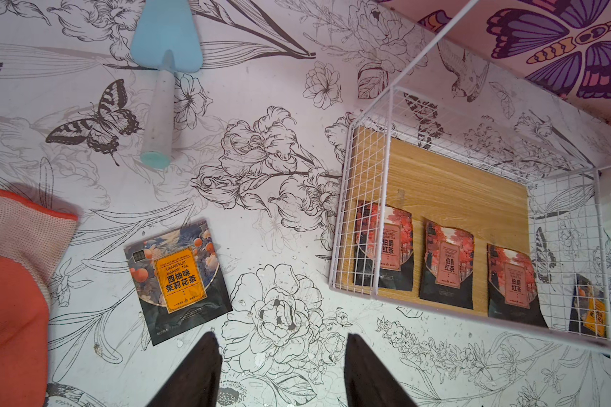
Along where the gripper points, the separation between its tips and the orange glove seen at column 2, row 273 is 92 mm.
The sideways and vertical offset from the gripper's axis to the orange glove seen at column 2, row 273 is 230 mm left and 44 mm down.
